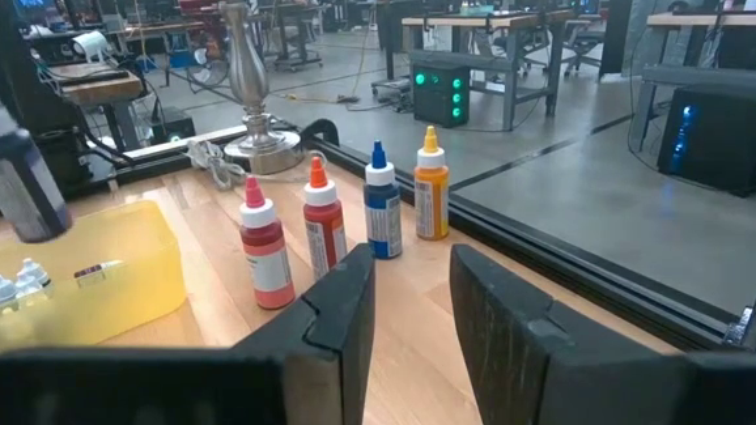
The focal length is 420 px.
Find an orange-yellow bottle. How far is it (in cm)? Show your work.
Location: (430, 170)
Edge pixels: (431, 126), (431, 239)
Size in pixels = 239 - 126 = 113 px
True size ~ 12.2 cm
Depth = focal length * true size / size in pixels = 420 * 12.2 / 113 = 45.3 cm
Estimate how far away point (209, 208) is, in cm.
57.2
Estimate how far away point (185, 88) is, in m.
4.650
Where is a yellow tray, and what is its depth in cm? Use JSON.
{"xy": [71, 314], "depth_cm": 32.3}
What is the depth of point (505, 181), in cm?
295.4
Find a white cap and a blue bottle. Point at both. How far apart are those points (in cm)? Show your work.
White cap: at (257, 216), depth ~ 33.5 cm
Blue bottle: at (382, 195), depth ~ 40.0 cm
Difference across the image ~ 10.4 cm
Depth difference = 40.0 - 33.5 = 6.5 cm
Distance = sqrt(difference across the image**2 + depth difference**2) = sqrt(10.4**2 + 6.5**2) = 12.3 cm
